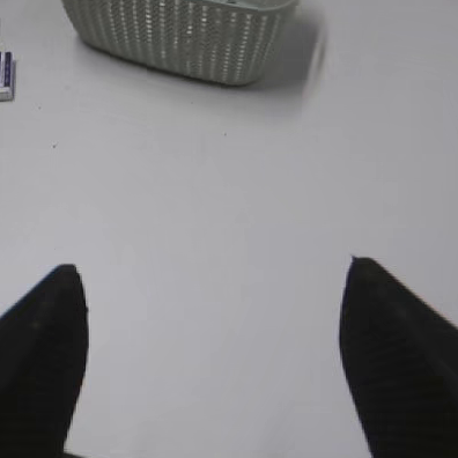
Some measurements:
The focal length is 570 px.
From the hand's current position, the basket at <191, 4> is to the left.
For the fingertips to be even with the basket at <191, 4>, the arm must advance 33.3 cm.
